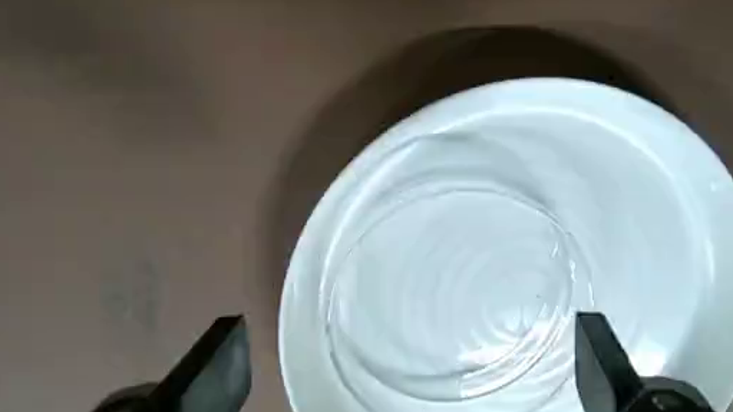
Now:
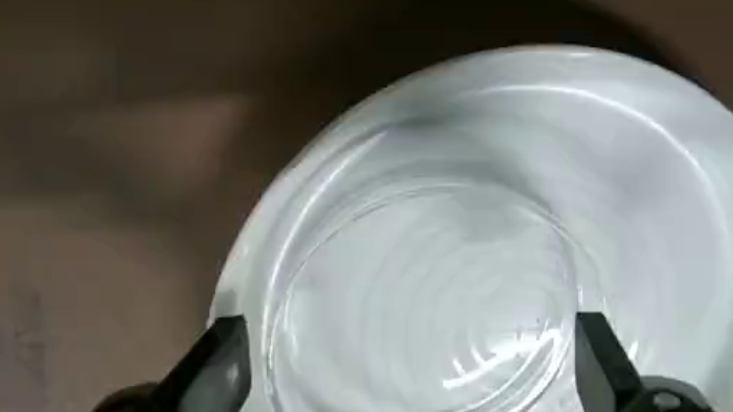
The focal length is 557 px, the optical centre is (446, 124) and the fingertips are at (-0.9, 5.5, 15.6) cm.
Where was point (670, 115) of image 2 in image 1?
[648, 134]
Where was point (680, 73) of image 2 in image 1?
[660, 105]
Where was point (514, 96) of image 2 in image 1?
[523, 116]
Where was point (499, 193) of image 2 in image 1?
[508, 193]
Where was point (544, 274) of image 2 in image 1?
[543, 260]
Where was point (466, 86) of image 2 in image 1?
[482, 108]
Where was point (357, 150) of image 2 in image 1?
[398, 157]
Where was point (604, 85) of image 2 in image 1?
[597, 111]
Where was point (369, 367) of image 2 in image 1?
[403, 331]
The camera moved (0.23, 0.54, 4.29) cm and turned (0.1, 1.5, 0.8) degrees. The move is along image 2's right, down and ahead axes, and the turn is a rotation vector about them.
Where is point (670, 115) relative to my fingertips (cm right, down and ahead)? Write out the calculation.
In image 1: (648, 134)
Lens distortion: small
Without the rotation = (648, 134) rotated by (-0.1, -1.5, -0.8) degrees = (632, 132)
Parallax in x = 632 - 670 = -38 px
Pixels from centre = 632 - 446 = 186 px
Depth = (focal length * move right - pixels from centre * move ahead) / parallax = (557 * 0.23 - 186 * 4.29) / (-38) = (128.11 - 797.94) / (-38) = -669.83 / (-38) = 17.6 cm
Right of the camera = (x - centre x) * depth / focal length = (670 - 446) * 17.6 / 557 = 7.1 cm
Down from the camera = (y - centre y) * depth / focal length = (115 - 124) * 17.6 / 557 = -0.3 cm
From the fingertips = (right, down, depth) - fingertips = (7.1, -0.3, 17.6) - (-0.9, 5.5, 15.6) = (8.0, -5.8, 2.0) cm
Would the fingertips close on that exact spot? no
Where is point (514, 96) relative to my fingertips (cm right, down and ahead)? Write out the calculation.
In image 1: (523, 116)
Lens distortion: small
Without the rotation = (523, 116) rotated by (-0.1, -1.5, -0.8) degrees = (508, 116)
Parallax in y = 116 - 96 = 20 px
Pixels from centre = 116 - 124 = -8 px
Depth = (focal length * move down - pixels from centre * move ahead) / parallax = (557 * 0.54 - (-8) * 4.29) / 20 = (300.78 - (-34.32)) / 20 = 335.1 / 20 = 16.8 cm
Right of the camera = (x - centre x) * depth / focal length = (514 - 446) * 16.8 / 557 = 2.1 cm
Down from the camera = (y - centre y) * depth / focal length = (96 - 124) * 16.8 / 557 = -0.8 cm
From the fingertips = (right, down, depth) - fingertips = (2.1, -0.8, 16.8) - (-0.9, 5.5, 15.6) = (3.0, -6.3, 1.2) cm
Would the fingertips close on that exact spot? no
